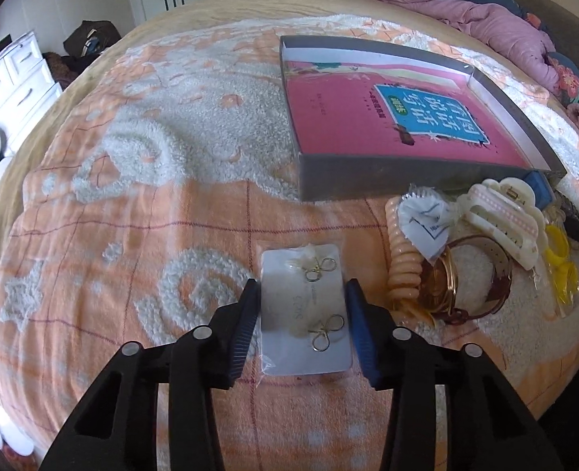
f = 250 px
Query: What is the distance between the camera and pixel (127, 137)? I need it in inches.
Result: 7.4 in.
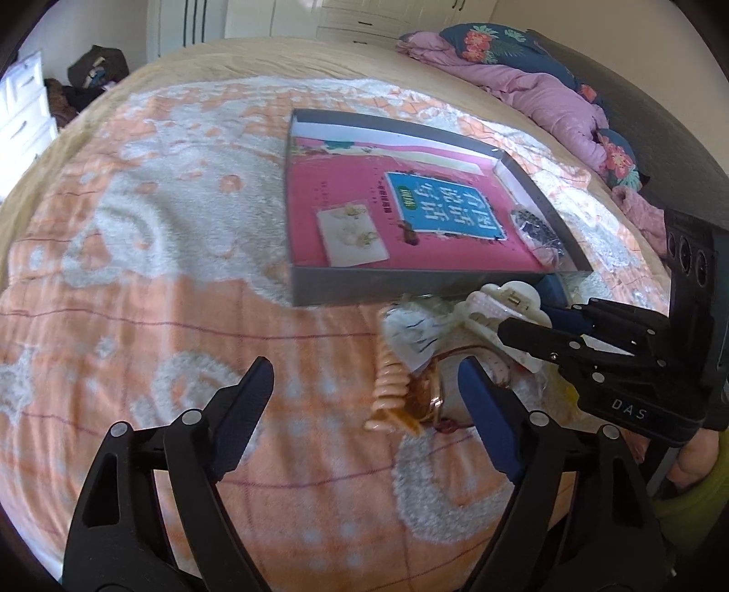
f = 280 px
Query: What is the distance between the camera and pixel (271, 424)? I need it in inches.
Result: 4.9 in.
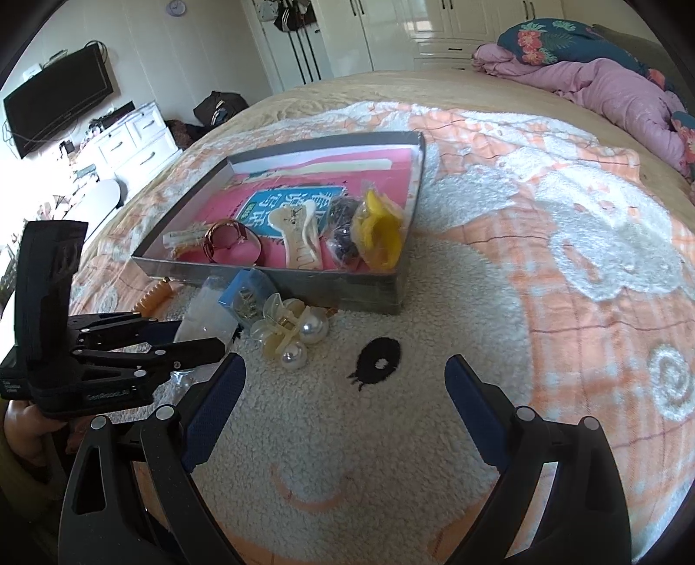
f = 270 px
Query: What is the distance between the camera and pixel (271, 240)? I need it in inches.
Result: 9.6 in.
